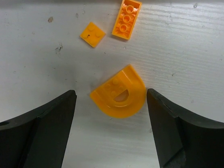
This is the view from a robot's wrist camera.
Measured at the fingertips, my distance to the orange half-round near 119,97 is 1.1cm.
